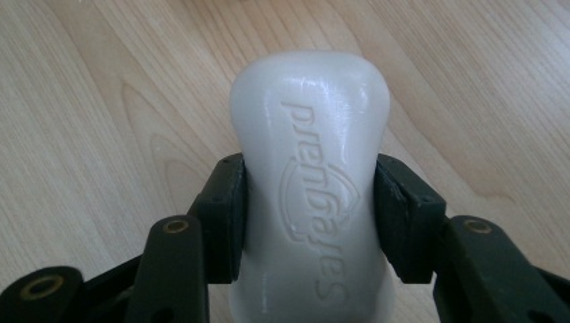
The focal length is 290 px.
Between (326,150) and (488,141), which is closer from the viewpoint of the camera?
(326,150)

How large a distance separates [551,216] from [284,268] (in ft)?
0.474

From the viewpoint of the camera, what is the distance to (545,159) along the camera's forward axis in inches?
5.63

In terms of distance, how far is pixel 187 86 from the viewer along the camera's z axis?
14.7 centimetres

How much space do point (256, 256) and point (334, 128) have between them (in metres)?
0.040

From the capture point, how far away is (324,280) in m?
0.072

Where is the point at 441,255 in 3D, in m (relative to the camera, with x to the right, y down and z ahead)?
(0.037, 0.022, 0.068)

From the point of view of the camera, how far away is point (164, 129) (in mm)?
144

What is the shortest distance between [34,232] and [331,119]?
5.97 inches

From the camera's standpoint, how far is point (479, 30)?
152 millimetres

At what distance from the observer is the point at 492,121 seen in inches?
5.72

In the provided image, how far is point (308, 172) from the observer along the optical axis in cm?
7.6

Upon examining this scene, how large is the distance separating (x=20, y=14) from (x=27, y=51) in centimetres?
2.1

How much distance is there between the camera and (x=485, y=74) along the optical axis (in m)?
0.149

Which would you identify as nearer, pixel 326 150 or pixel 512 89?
pixel 326 150

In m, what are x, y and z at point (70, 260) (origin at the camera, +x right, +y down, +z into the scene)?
(-0.101, 0.047, 0.136)
